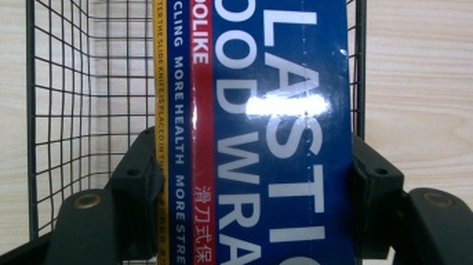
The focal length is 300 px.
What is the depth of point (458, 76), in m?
0.223
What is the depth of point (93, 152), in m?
0.207
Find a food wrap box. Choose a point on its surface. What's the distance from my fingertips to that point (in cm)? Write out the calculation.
Where the fingertips would meet: at (240, 147), depth: about 11.4 cm
Food wrap box: at (253, 123), depth: about 6.6 cm
Ahead = object depth - fingertip depth = 6.6 - 11.4 = -4.8 cm
Right of the fingertips: about -0.1 cm
Down from the fingertips: about -0.8 cm
Total distance = sqrt(ahead^2 + right^2 + down^2) = sqrt((-4.8)^2 + (-0.1)^2 + (-0.8)^2) = 4.9 cm
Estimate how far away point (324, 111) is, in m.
0.067
